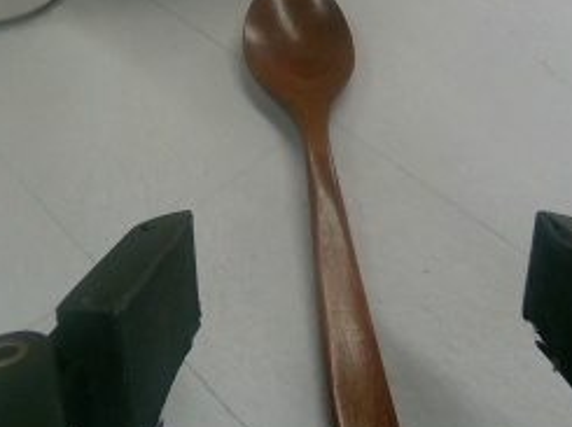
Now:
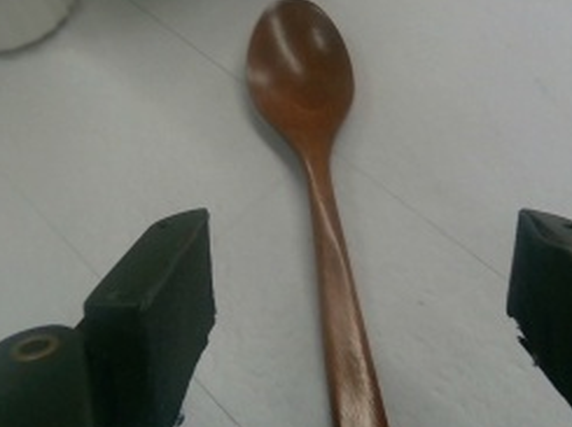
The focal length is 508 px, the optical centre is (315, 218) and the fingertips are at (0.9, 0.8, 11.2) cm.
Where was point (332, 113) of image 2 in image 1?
[331, 82]
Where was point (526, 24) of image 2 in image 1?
[529, 13]
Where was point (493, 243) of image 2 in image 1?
[504, 213]
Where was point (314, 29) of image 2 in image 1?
[314, 2]
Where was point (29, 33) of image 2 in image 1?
[21, 4]
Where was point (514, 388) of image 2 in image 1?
[535, 363]
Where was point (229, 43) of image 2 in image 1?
[227, 22]
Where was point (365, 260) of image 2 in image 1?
[365, 226]
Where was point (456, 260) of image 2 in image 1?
[464, 229]
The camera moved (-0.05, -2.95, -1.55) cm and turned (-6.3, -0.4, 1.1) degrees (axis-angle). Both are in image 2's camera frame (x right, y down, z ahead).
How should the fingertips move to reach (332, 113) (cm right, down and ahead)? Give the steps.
Same point in image 1: (331, 82)
Lens distortion: small
Corrected for the turn = (331, 82) rotated by (6.3, 0.4, -1.1) degrees = (332, 20)
Parallax in y = 20 − 113 = -93 px
Pixels from centre = 20 − 218 = -198 px
Depth = (focal length × move down − pixels from centre × move ahead) / parallax = (508 × (-2.95) − (-198) × (-1.55)) / (-93) = (-1498.6 − 306.9) / (-93) = -1805.5 / (-93) = 19.4 cm
Right of the camera = (x − centre x) × depth / focal length = (332 − 315) × 19.4 / 508 = 0.6 cm
Down from the camera = (y − centre y) × depth / focal length = (113 − 218) × 19.4 / 508 = -4.0 cm
From the fingertips = (right, down, depth) − fingertips = (0.6, -4.0, 19.4) − (0.9, 0.8, 11.2) = (-0.3, -4.8, 8.2) cm
Between the fingers? no
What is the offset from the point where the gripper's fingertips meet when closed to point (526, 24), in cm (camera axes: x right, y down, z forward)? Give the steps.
Same point in image 1: (529, 13)
Lens distortion: small
Corrected for the turn = (529, 13) rotated by (6.3, 0.4, -1.1) degrees = (540, -60)
Parallax in y = -60 − 24 = -84 px
Pixels from centre = -60 − 218 = -278 px
Depth = (focal length × move down − pixels from centre × move ahead) / parallax = (508 × (-2.95) − (-278) × (-1.55)) / (-84) = (-1498.6 − 430.9) / (-84) = -1929.5 / (-84) = 23.0 cm
Right of the camera = (x − centre x) × depth / focal length = (526 − 315) × 23.0 / 508 = 9.6 cm
Down from the camera = (y − centre y) × depth / focal length = (24 − 218) × 23.0 / 508 = -8.8 cm
From the fingertips = (right, down, depth) − fingertips = (9.6, -8.8, 23.0) − (0.9, 0.8, 11.2) = (8.7, -9.6, 11.8) cm
Between the fingers? no
